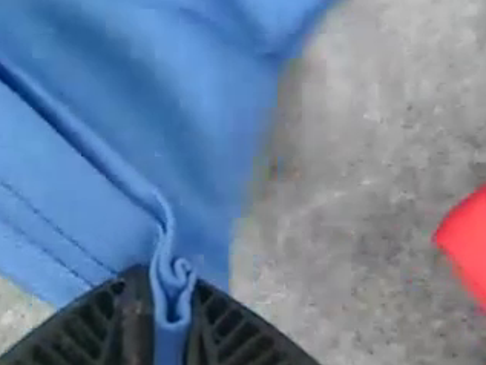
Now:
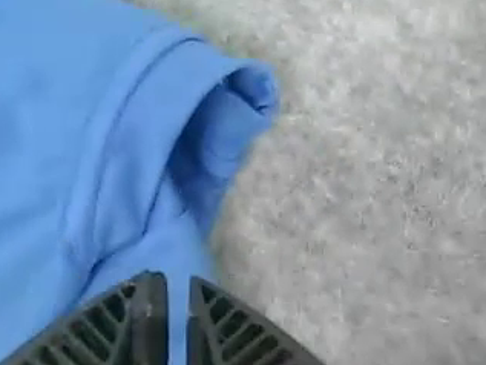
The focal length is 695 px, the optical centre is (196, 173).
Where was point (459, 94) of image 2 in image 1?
out of view
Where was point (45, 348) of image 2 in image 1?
on the gripper
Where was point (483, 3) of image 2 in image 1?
out of view
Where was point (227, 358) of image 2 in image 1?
on the gripper
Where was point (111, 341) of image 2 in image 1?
on the gripper
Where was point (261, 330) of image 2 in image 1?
on the gripper
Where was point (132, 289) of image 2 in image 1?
on the gripper
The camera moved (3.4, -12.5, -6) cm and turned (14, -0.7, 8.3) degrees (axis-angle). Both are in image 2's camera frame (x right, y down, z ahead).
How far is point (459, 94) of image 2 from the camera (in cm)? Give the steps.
Match in image 1: out of view, so can't triangulate
Estimated depth ≈ 24.2 cm
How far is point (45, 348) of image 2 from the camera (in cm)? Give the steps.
Match in image 1: it moves with the camera, so can't triangulate
Estimated depth ≈ 10.5 cm
